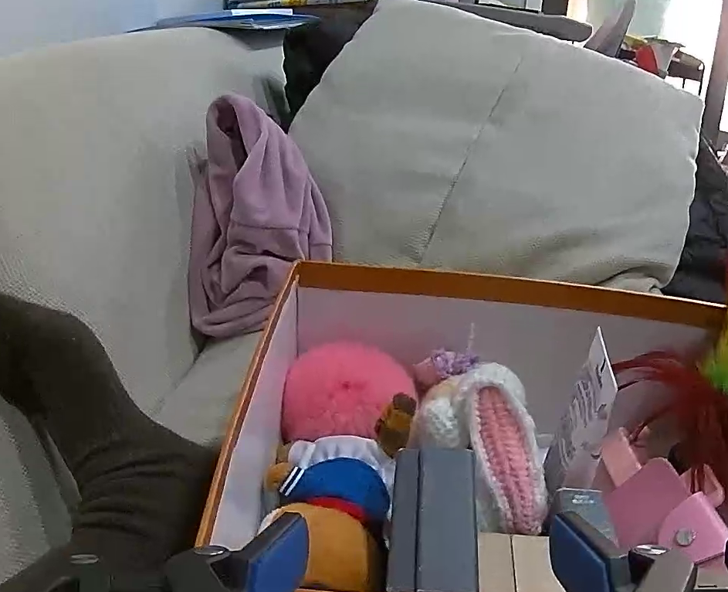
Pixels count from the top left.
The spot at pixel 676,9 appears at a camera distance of two hundred thirty-nine centimetres.
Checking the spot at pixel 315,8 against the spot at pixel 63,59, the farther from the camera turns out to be the spot at pixel 315,8.
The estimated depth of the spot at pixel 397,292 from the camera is thirty-two centimetres.
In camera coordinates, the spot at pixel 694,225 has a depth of fifty-nine centimetres.
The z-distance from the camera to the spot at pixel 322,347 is thirty-two centimetres.
